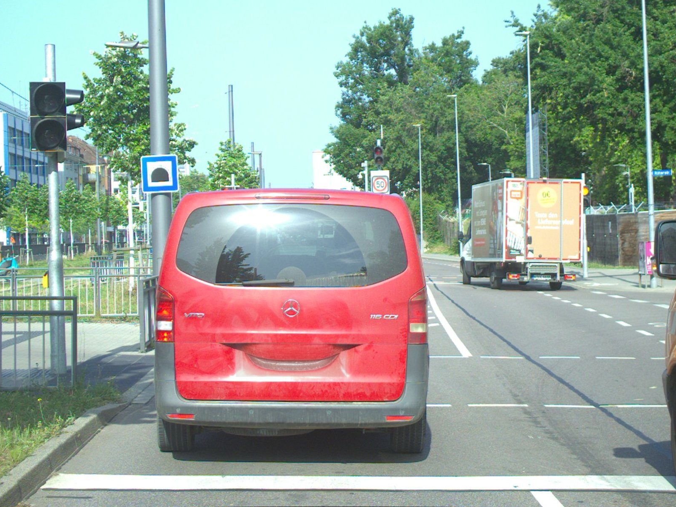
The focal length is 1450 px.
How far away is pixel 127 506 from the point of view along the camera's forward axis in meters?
8.16

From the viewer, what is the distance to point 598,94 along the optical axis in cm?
7842

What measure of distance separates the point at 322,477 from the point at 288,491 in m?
0.49

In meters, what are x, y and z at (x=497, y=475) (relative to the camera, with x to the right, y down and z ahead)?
(1.04, 1.44, 9.48)

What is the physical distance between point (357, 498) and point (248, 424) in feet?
2.89

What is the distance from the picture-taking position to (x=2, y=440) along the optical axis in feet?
33.0

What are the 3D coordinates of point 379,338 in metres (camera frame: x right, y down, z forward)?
(0.26, 0.53, 9.09)

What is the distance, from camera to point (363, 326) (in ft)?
29.8

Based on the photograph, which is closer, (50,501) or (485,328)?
(50,501)

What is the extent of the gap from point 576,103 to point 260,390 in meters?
68.4

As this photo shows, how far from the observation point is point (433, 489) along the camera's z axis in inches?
352

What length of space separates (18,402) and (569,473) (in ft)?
16.5

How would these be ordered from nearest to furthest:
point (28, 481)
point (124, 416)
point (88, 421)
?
1. point (28, 481)
2. point (88, 421)
3. point (124, 416)

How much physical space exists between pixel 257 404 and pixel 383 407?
791 millimetres

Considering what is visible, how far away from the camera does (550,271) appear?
3877 centimetres

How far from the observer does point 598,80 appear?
232ft

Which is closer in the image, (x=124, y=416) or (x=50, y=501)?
(x=50, y=501)

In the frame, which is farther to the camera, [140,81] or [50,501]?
[140,81]

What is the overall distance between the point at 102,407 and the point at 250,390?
346 cm

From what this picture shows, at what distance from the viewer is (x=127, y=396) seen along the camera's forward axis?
40.5ft

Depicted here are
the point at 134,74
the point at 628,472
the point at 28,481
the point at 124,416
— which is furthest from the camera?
the point at 134,74

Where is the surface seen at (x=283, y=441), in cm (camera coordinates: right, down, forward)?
(-35, 119, 926)

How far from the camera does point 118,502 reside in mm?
8378
